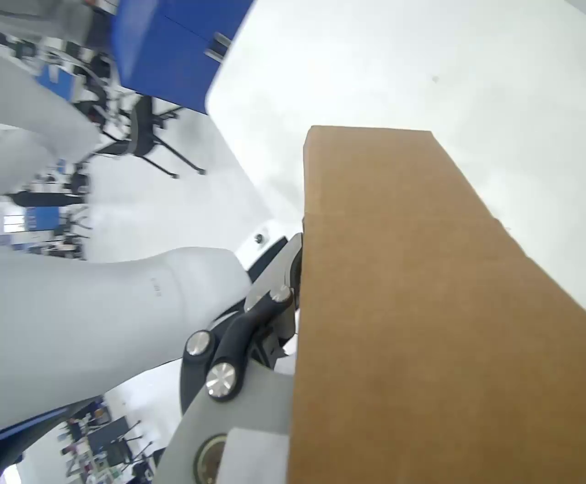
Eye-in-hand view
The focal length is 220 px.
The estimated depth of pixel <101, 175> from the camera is 363.0 cm.
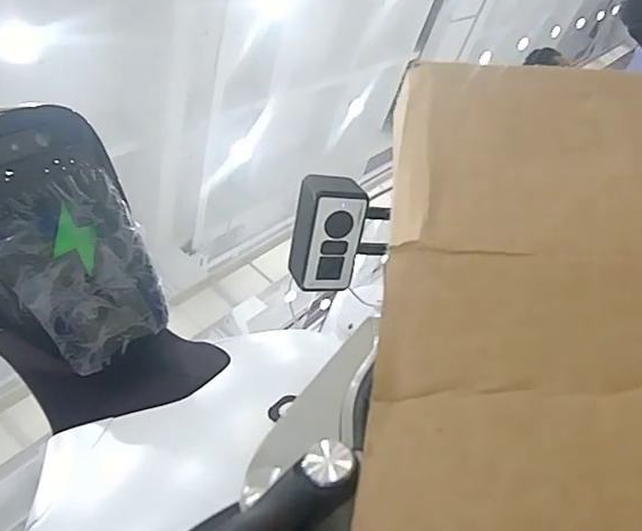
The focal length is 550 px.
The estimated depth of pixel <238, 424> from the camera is 40.3 cm.
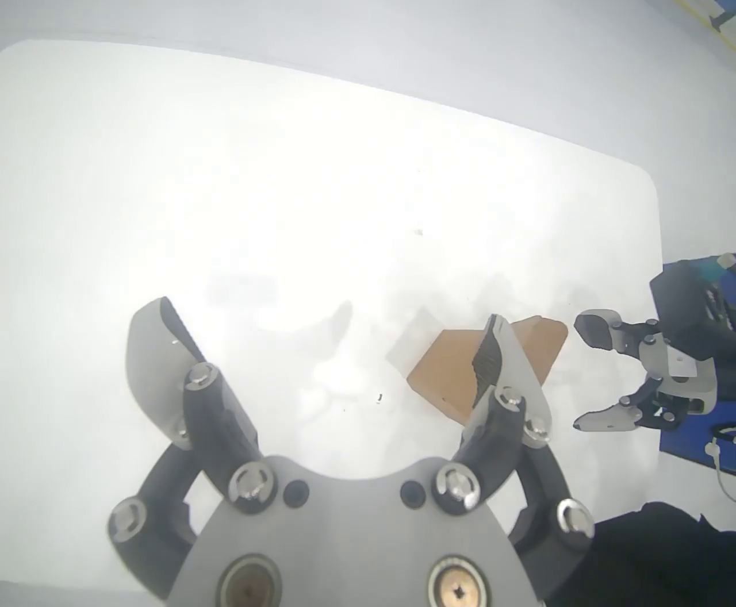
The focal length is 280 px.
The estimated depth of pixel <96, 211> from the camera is 26.8 cm.
